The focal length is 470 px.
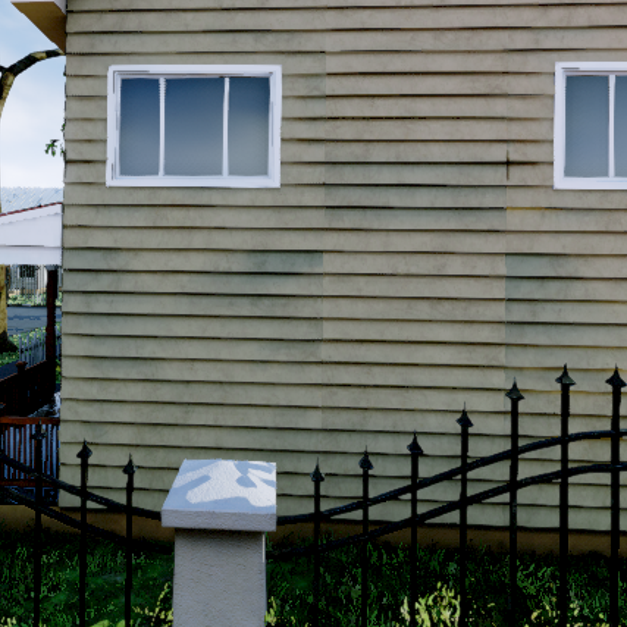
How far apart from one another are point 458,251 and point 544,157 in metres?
1.38

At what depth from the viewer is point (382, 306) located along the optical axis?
214 inches

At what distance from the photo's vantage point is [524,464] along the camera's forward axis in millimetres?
5786

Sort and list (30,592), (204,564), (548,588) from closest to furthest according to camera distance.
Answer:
(204,564), (30,592), (548,588)

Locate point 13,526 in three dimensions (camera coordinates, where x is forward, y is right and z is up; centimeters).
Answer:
(544, -352, -247)

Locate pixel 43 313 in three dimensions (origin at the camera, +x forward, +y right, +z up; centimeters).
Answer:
(2594, -1587, 2)

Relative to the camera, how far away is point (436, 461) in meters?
5.71

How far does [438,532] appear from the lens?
19.1 ft

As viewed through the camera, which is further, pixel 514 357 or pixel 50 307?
pixel 50 307

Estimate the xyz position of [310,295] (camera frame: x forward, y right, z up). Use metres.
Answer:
(5.37, -0.06, 0.23)

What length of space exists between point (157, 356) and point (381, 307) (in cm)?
259

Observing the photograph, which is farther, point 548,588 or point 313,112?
point 548,588

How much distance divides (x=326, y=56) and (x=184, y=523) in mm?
4931

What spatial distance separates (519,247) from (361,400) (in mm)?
2423

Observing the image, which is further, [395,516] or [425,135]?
[395,516]

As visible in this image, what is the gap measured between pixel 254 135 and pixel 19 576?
5.16 metres

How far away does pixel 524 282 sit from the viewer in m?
5.54

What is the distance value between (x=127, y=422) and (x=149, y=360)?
760 millimetres

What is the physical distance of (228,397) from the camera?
5.43 meters

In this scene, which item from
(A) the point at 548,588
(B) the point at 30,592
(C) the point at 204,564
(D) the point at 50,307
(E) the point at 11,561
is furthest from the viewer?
(D) the point at 50,307

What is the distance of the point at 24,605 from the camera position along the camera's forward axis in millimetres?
4455

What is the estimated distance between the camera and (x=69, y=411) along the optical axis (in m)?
5.30

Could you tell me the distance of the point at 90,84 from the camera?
4852 millimetres
